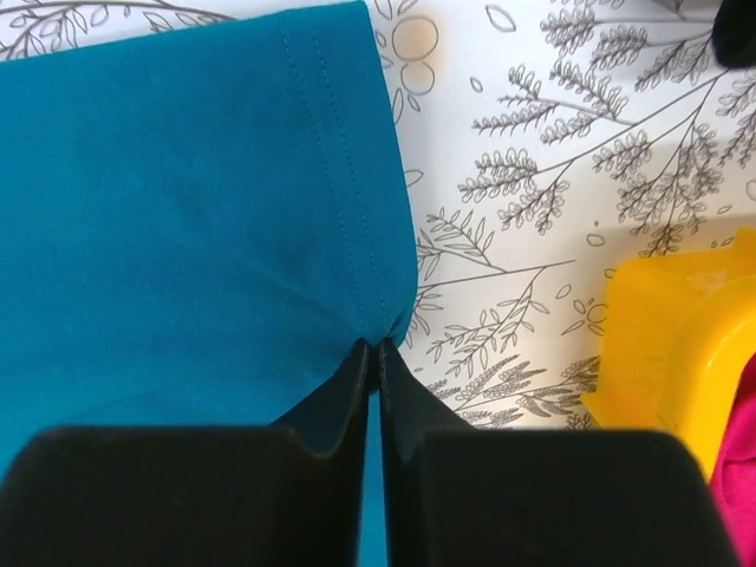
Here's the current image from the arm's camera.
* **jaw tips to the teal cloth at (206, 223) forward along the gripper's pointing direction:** 2.0 centimeters
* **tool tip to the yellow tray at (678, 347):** 8.3 centimeters
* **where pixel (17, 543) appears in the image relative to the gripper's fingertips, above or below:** below
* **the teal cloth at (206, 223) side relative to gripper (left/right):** left
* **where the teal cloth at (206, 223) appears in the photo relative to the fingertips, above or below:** above
